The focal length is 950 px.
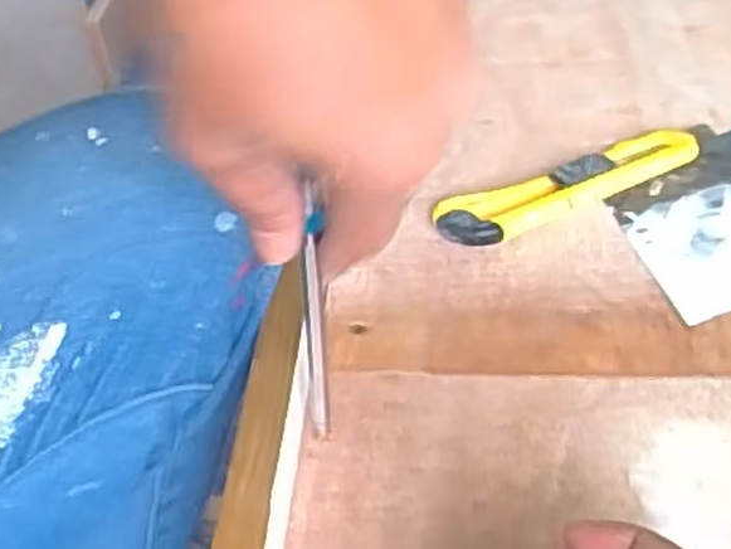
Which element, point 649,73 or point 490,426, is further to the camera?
point 649,73

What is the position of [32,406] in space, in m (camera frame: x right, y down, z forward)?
(-0.119, 0.047, 0.340)

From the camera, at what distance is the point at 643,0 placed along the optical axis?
636 millimetres

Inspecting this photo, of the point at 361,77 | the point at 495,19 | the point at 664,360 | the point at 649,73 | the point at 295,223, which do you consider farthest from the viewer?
the point at 495,19

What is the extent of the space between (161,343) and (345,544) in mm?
100

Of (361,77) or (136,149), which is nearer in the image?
(361,77)

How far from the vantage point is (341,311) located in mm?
433

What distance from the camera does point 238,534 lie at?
31.5 centimetres

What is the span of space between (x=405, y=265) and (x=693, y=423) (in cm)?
15.0

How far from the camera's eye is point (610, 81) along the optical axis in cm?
56.5

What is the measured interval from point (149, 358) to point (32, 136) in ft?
0.31

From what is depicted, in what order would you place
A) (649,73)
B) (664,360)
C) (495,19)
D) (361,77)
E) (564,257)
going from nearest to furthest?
(361,77) → (664,360) → (564,257) → (649,73) → (495,19)

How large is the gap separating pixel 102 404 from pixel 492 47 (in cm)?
36.0

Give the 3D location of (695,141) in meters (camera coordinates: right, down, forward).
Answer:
(0.171, -0.069, 0.494)

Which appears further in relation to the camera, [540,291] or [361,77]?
[540,291]

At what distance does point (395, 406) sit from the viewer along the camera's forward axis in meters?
0.39

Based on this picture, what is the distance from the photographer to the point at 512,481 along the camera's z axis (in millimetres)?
357

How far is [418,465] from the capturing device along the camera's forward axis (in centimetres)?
36.7

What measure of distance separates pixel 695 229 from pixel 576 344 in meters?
0.10

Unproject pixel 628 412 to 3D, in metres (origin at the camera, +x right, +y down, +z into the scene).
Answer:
(0.105, 0.055, 0.379)

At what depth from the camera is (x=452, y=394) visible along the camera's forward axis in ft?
1.29

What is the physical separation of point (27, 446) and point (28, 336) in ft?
0.13

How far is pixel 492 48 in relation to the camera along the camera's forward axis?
0.60m
